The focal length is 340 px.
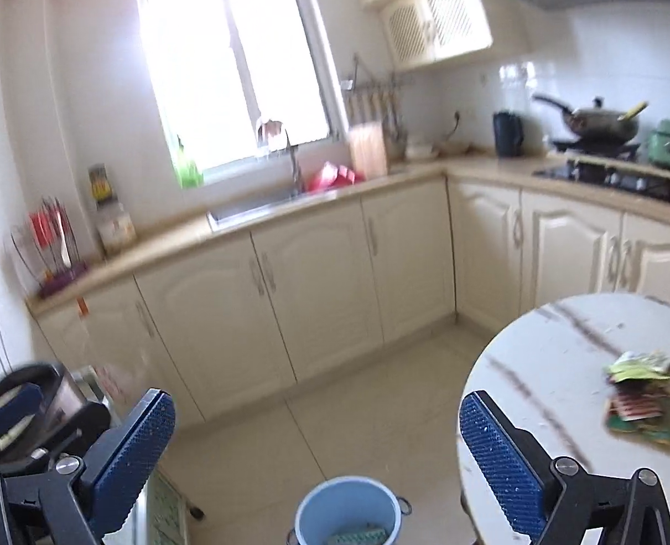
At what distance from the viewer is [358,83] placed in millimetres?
1614

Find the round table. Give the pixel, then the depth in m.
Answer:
(567, 359), 0.344 m

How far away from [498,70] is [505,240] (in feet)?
3.108

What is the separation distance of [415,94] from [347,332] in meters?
1.382

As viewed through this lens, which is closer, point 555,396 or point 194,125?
point 555,396

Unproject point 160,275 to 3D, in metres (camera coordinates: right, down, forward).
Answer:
(-0.548, 0.004, 0.976)

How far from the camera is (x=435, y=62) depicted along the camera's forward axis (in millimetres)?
1392

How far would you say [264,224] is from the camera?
3.531 ft

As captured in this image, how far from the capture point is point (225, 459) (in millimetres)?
1078

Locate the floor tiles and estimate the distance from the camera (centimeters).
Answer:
[374, 436], 109.8 centimeters

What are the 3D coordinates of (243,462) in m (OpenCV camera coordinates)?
(-0.323, 0.682, 1.062)

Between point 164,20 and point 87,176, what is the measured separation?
925 millimetres

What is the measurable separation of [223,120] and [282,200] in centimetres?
60.8

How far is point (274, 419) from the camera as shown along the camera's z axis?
4.113 ft

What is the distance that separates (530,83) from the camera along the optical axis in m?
1.223

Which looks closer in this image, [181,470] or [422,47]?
[181,470]

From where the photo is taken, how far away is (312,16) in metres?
1.479

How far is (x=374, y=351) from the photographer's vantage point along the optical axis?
143.7cm

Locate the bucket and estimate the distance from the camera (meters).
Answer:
[346,525], 0.734 meters
